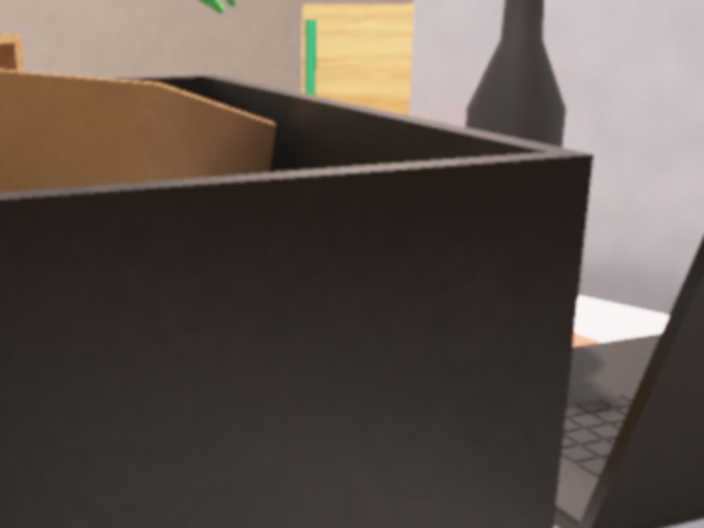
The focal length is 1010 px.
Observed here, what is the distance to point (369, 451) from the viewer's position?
0.345m

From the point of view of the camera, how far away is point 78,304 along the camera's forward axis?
0.288 meters

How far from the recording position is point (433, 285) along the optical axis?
13.41 inches

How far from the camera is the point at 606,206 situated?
1.055 m

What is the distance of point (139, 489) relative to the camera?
12.20 inches

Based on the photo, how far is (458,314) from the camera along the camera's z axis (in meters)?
0.348

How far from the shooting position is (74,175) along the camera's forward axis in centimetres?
44.9

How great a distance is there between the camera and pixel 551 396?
37.5 cm
